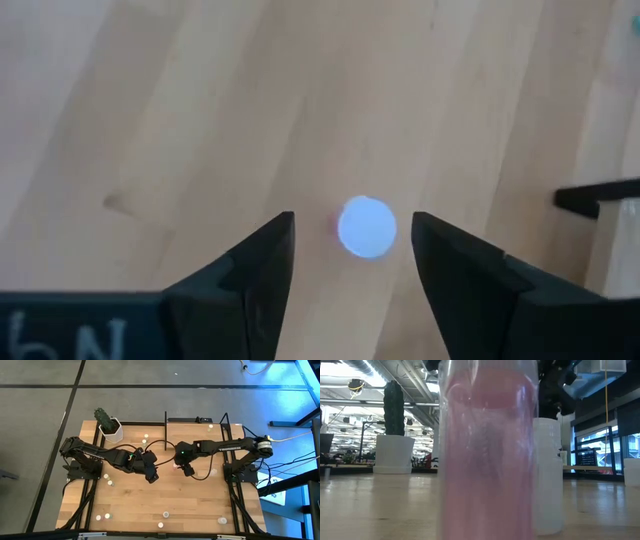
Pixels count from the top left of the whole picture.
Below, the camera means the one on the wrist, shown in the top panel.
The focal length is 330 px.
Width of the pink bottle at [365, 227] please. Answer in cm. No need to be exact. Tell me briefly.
Maybe 3 cm.

